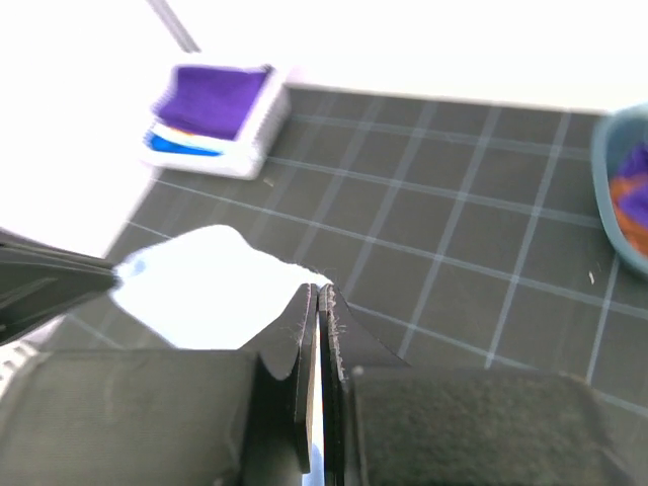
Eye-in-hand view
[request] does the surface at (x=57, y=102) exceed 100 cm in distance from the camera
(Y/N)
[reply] N
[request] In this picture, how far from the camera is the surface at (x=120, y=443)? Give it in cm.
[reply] around 2.9 cm
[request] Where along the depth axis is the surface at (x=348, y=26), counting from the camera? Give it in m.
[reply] around 0.689 m
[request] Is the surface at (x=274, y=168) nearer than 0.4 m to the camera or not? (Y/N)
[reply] N
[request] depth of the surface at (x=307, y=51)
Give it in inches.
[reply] around 30.8 in
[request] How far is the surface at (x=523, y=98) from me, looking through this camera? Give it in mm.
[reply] around 647 mm
